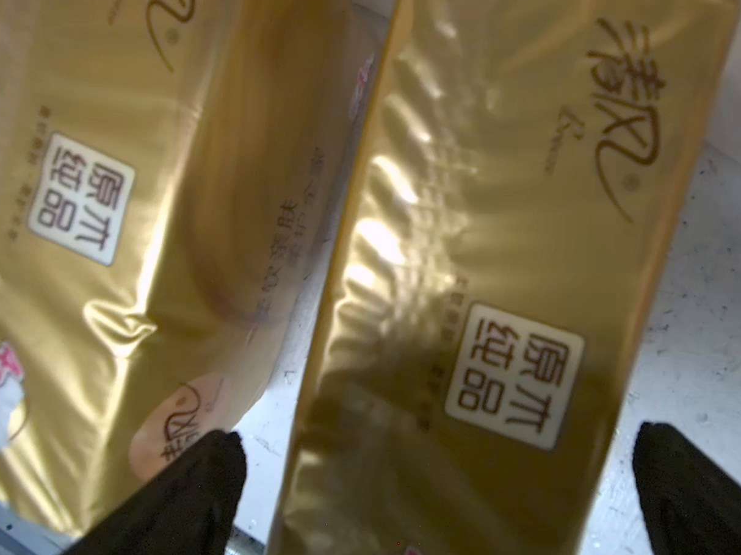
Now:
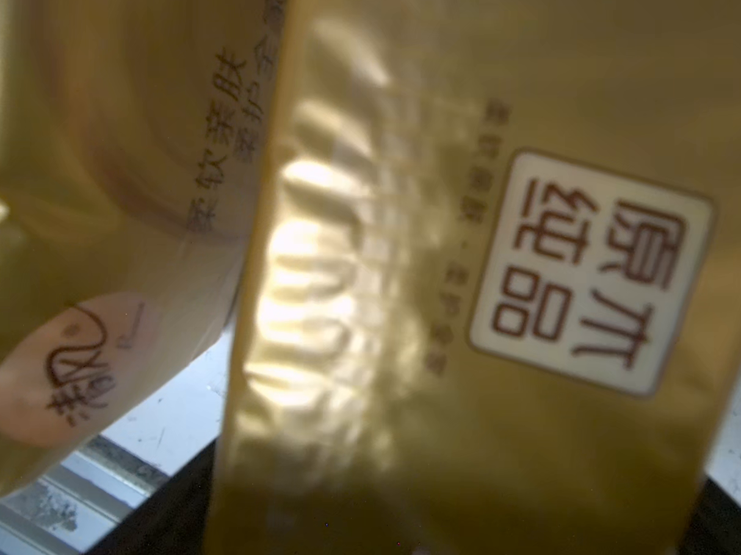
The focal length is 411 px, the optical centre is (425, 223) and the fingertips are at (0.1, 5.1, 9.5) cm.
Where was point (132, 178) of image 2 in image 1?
[225, 296]
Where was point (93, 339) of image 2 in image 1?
[192, 406]
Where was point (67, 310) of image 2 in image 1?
[180, 388]
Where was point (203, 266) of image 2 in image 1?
[260, 345]
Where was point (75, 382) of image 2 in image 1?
[179, 437]
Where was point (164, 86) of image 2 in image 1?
[250, 233]
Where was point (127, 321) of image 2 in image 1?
[213, 391]
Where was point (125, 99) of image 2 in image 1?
[225, 246]
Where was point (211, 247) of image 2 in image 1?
[266, 331]
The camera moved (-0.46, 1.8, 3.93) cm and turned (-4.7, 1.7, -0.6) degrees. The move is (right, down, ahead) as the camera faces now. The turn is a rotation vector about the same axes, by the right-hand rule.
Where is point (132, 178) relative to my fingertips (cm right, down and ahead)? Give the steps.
Same point in image 1: (225, 296)
Lens distortion: small, but non-square pixels can throw off triangulation
Depth by eye ≈ 8.3 cm
Right of the camera = (x − centre x) × depth / focal length = (132 − 425) × 8.3 / 411 = -5.9 cm
Down from the camera = (y − centre y) × depth / focal length = (178 − 223) × 8.3 / 411 = -0.9 cm
Offset = (right, down, depth) − fingertips = (-5.9, -0.9, 8.3) − (0.1, 5.1, 9.5) = (-6.0, -6.0, -1.2) cm
If I closed now, would that point be between the fingertips? no
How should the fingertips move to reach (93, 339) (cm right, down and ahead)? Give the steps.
Same point in image 1: (192, 406)
Lens distortion: small
Without the rotation = (192, 406) rotated by (4.7, -1.7, 0.6) degrees = (182, 367)
Disparity in x = 182 − 93 = 89 px
Pixels from centre = 182 − 425 = -243 px
Depth = (focal length × move right − pixels from centre × move ahead) / disparity = (411 × (-0.46) − (-243) × 3.93) / 89 = (-189.06 − (-954.99)) / 89 = 765.93 / 89 = 8.6 cm
Right of the camera = (x − centre x) × depth / focal length = (93 − 425) × 8.6 / 411 = -6.9 cm
Down from the camera = (y − centre y) × depth / focal length = (339 − 223) × 8.6 / 411 = 2.4 cm
Offset = (right, down, depth) − fingertips = (-6.9, 2.4, 8.6) − (0.1, 5.1, 9.5) = (-7.0, -2.7, -0.9) cm
If I closed now, would that point be between the fingertips? no
